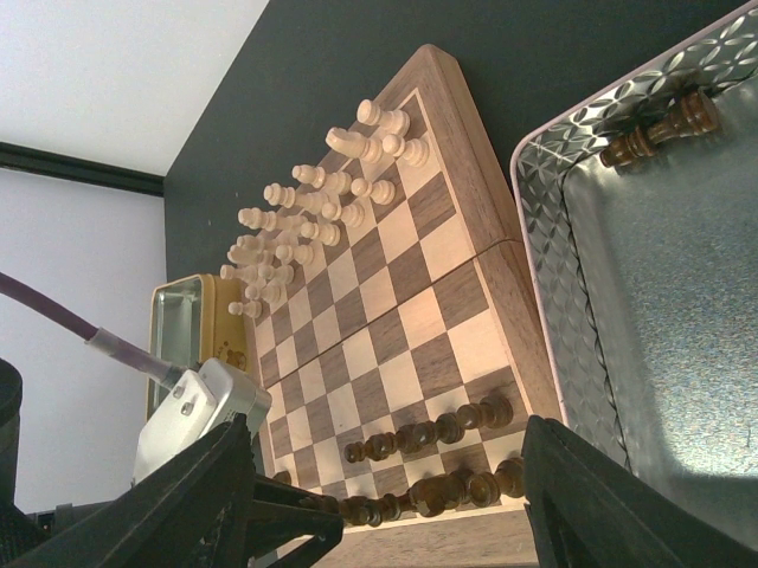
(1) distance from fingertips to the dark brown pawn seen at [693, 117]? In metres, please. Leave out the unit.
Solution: 0.174
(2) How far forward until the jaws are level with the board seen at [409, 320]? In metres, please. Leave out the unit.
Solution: 0.167
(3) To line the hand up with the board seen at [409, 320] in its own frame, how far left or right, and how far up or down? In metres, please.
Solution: right 0.015, down 0.067
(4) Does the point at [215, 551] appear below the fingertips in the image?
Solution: yes
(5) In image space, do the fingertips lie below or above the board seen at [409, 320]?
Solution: below
